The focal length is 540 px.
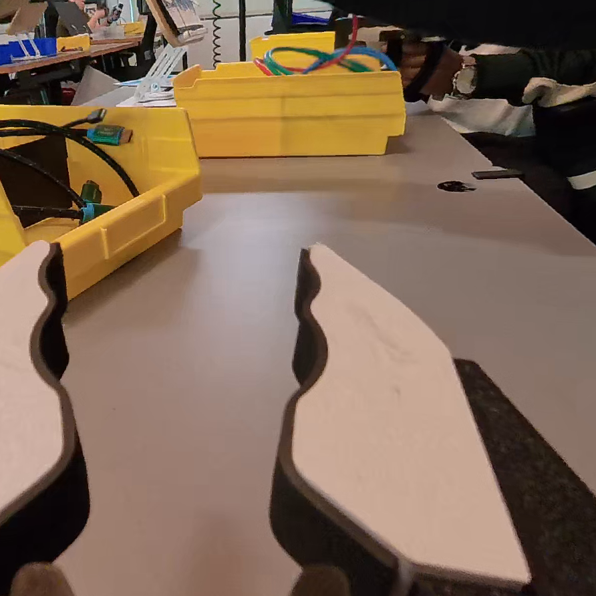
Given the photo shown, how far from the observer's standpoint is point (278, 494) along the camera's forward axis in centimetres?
7.7

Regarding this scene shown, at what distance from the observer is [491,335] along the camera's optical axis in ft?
1.100

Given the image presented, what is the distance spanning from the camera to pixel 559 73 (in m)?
1.002

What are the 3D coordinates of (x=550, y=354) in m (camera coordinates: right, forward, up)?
(0.126, 0.322, -0.030)

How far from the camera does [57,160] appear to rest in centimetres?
47.8

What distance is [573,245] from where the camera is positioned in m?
0.451

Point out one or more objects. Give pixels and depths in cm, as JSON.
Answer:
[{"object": "grey table", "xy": [445, 276], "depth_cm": 40.2}]

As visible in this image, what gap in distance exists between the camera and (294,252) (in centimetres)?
43.3

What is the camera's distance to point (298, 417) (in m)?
0.081

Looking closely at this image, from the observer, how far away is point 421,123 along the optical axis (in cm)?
88.0
